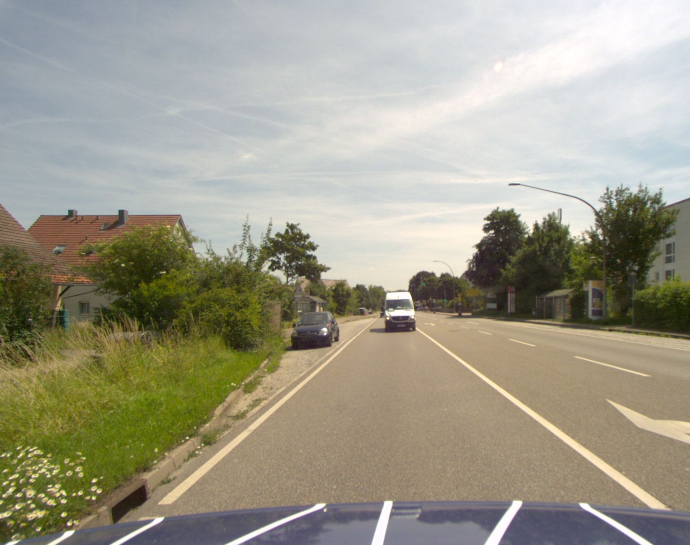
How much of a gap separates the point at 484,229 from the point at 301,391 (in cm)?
4824

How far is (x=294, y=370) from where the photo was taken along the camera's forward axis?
36.6ft

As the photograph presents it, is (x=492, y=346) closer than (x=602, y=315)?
Yes

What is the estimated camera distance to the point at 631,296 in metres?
22.6

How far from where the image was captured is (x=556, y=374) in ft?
26.6

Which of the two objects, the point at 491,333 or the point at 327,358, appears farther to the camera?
the point at 491,333

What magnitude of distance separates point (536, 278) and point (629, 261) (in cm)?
1037

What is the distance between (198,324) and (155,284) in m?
3.30

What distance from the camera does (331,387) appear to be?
8.22 m

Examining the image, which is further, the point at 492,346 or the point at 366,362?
the point at 492,346

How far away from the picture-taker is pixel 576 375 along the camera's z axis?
7841mm

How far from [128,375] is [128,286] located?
1033 centimetres

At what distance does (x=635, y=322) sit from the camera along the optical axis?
19965 millimetres

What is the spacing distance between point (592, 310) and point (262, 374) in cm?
2504

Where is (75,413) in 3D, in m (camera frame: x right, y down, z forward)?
(-3.46, 1.87, 5.27)

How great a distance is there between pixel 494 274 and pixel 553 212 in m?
13.6

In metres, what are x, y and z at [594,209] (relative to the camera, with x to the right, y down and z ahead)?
(16.88, -4.26, 24.42)

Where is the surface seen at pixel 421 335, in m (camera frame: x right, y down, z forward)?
(4.41, 3.54, 20.76)

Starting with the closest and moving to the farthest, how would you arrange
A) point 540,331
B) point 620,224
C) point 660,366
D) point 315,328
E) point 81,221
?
point 660,366 < point 315,328 < point 540,331 < point 620,224 < point 81,221

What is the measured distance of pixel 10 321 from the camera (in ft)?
58.2

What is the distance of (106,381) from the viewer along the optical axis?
6.83 meters

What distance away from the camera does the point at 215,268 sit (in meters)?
16.4

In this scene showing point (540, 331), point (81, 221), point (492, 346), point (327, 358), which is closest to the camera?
point (327, 358)
